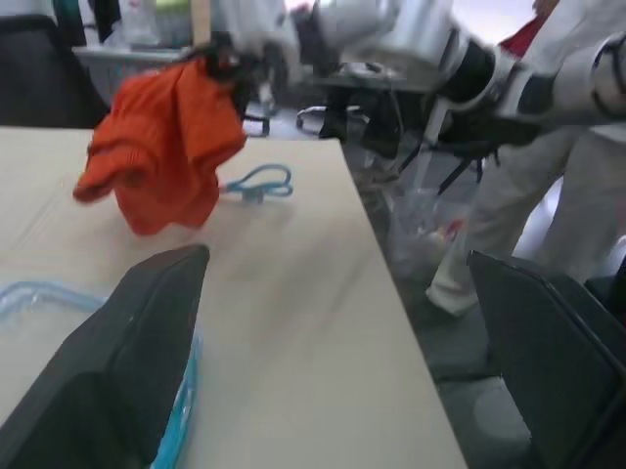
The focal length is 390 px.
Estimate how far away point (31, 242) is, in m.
0.402
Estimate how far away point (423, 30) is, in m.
0.321
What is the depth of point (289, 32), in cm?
29.9
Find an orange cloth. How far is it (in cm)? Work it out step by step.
Position in the image: (170, 129)
Opposite edges: (126, 219), (207, 76)
Apparent span = √((207 - 126)² + (219 - 76)²) = 164 px
Physical span ≈ 16.4 cm
Distance from the camera = focal length × physical span / apparent span = 390 × 16.4 / 164 = 39.0 cm
